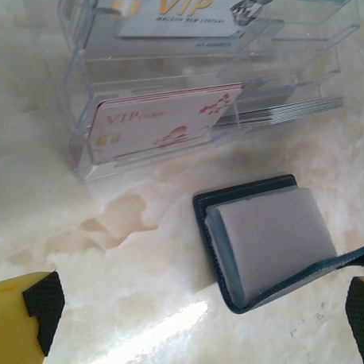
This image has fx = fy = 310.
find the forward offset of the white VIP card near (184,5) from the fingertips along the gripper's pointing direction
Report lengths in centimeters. The white VIP card near (184,5): 7.8 centimeters.
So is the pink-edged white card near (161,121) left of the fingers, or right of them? I'm going with left.
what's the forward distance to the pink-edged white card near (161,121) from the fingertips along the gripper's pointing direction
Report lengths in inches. About 3.6 inches.
